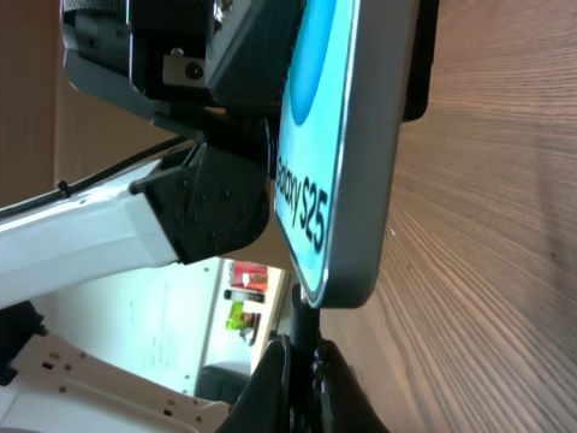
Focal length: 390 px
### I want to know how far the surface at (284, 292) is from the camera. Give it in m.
2.080 metres, roughly.

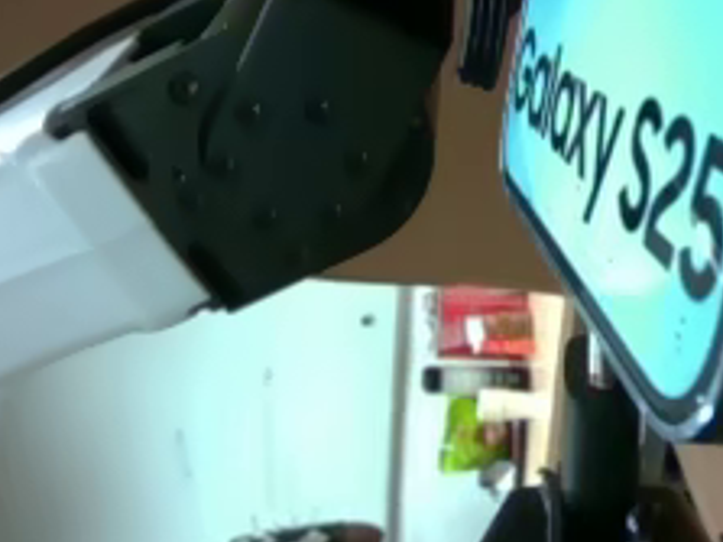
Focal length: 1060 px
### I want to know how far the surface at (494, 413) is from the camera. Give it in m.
2.410 metres, roughly.

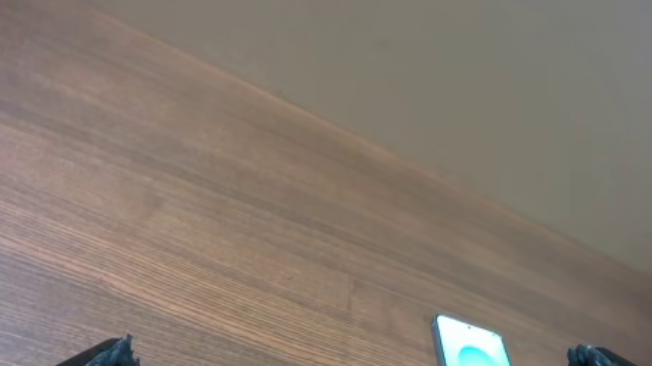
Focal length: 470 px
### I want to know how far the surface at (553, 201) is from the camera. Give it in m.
0.651 metres, roughly.

